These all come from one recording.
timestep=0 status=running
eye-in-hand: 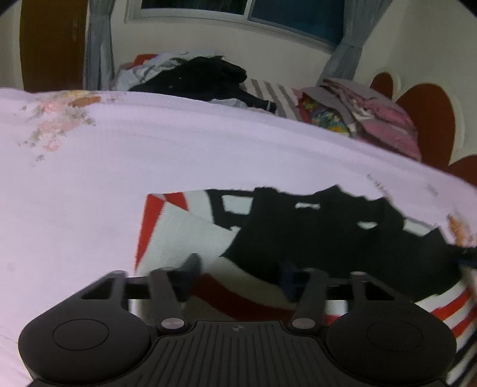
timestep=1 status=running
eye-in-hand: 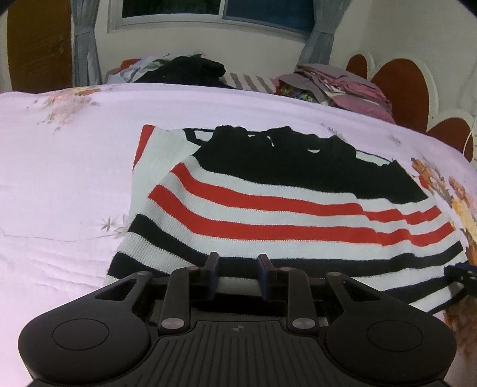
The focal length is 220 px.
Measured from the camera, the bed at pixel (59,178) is 19.6 centimeters away.
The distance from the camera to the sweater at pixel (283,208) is 20.3 centimeters.
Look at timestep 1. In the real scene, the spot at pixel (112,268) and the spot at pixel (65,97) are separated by 45.3 centimeters, point to point.
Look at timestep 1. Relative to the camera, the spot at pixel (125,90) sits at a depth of 36.9 centimeters.
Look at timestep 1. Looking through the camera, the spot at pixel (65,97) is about 32.7 centimeters away.
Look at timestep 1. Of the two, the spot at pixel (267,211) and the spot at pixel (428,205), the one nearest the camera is the spot at pixel (267,211).
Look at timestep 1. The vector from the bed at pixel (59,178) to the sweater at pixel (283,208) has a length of 25.2 centimeters.
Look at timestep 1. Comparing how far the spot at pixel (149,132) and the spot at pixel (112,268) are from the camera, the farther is the spot at pixel (149,132).
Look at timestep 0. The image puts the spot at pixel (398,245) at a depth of 22.5 centimeters.
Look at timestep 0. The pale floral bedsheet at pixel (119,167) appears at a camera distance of 21.5 centimeters.
